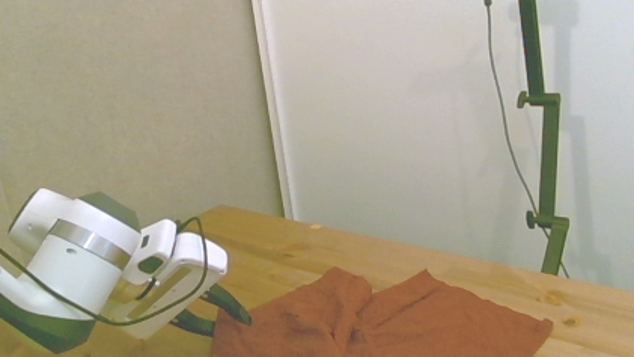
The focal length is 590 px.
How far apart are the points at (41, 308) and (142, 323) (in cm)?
24.7
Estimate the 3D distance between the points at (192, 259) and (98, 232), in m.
0.146
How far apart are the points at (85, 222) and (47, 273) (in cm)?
6.5
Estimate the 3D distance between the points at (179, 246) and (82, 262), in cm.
15.1
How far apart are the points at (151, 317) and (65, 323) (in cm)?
21.9
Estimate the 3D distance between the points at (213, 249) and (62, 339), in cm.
22.4
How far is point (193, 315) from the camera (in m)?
0.865
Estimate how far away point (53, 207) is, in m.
0.697
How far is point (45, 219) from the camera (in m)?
0.688
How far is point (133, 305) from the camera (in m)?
0.818
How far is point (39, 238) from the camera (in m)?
0.711
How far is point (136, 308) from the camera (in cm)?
82.5
